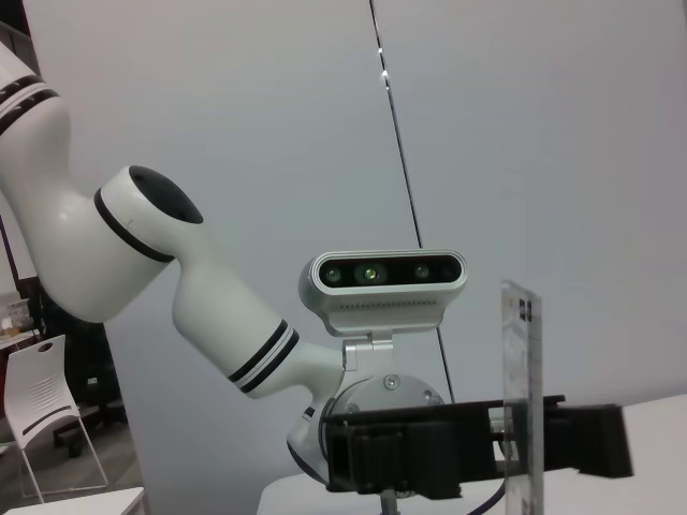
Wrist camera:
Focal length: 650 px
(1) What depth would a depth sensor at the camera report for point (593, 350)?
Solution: Estimated at 828 mm.
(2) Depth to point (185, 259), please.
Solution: Around 432 mm.
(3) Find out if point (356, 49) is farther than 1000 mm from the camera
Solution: no
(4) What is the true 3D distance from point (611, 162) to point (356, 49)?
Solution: roughly 339 mm
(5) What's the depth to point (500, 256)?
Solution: The camera is 812 mm from point (500, 256).
